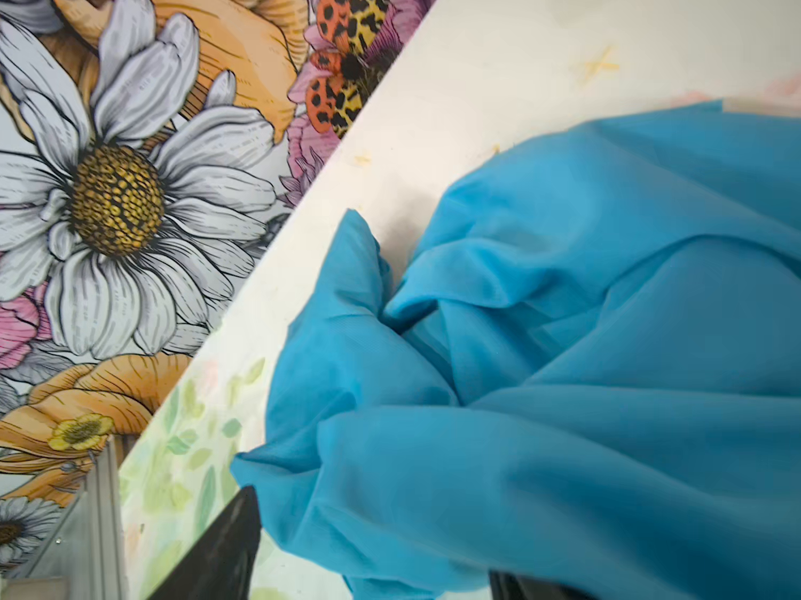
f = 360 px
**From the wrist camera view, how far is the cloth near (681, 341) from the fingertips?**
about 0.10 m

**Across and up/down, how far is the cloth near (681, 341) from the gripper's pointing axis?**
right by 0.10 m / up by 0.03 m

